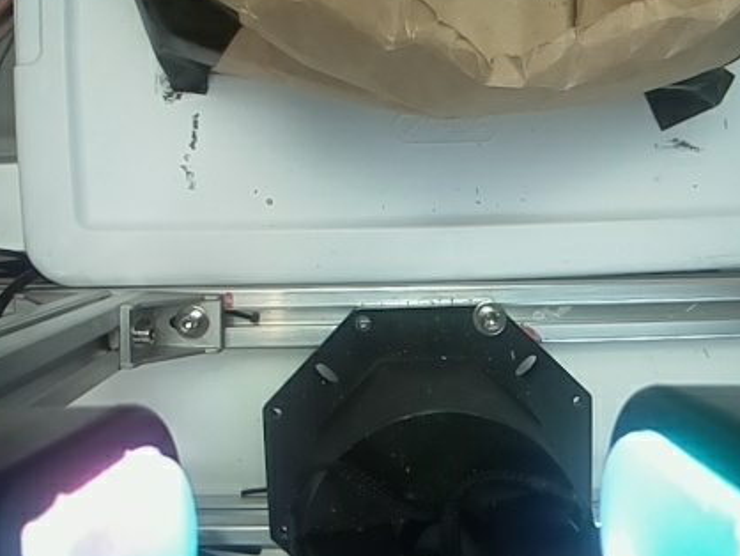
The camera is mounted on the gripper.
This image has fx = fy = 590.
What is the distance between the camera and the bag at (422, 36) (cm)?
around 15.4 cm
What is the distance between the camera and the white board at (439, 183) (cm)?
around 29.1 cm
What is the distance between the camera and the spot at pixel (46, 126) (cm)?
around 27.8 cm
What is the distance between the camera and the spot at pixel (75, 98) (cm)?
around 27.7 cm
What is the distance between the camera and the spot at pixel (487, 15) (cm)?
around 27.4 cm
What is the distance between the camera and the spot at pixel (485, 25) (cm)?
around 27.5 cm
